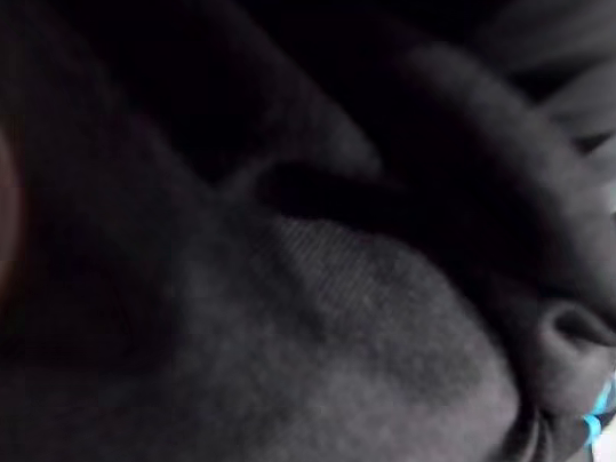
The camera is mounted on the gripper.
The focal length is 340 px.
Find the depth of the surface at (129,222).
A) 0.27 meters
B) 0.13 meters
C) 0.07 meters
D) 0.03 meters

C)

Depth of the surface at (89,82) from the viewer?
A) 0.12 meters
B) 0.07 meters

B)

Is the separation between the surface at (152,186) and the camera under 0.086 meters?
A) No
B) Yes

B)

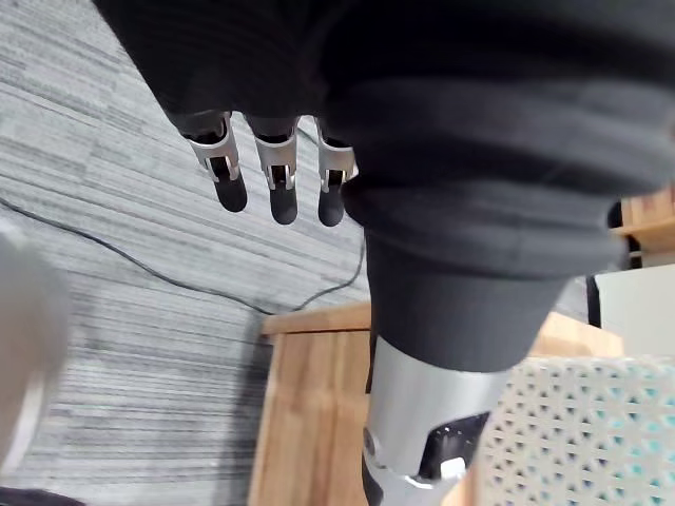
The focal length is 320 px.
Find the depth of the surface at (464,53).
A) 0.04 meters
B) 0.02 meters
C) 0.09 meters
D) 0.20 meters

A)

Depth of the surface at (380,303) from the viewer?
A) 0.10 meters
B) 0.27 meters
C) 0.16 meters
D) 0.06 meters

D)

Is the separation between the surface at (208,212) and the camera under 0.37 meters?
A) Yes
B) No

B)

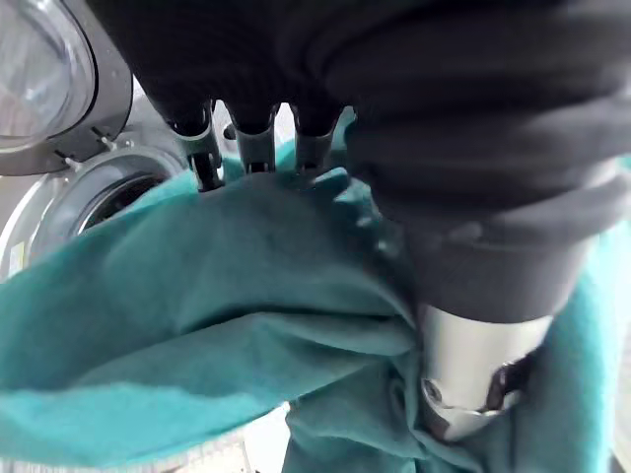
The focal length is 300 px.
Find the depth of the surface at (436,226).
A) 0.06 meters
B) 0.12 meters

A)

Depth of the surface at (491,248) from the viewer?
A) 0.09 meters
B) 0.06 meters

B)

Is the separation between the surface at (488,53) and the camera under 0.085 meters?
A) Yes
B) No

A)

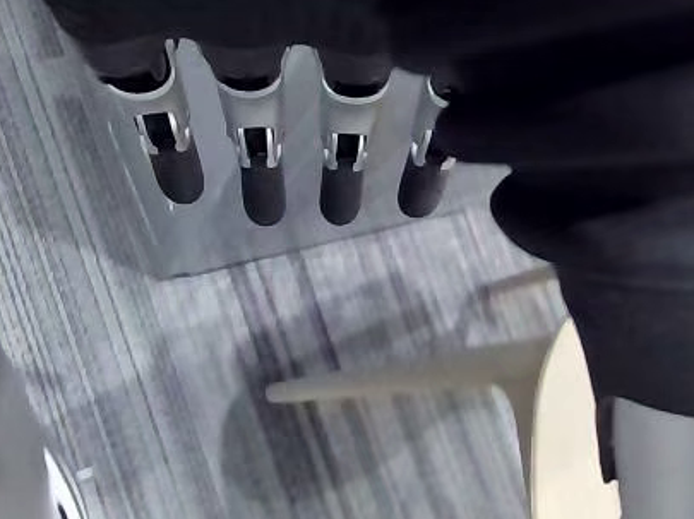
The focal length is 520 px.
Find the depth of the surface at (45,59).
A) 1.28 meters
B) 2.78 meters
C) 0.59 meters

C)

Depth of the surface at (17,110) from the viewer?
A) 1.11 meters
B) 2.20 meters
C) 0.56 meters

C)

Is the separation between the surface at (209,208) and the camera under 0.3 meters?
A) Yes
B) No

B)

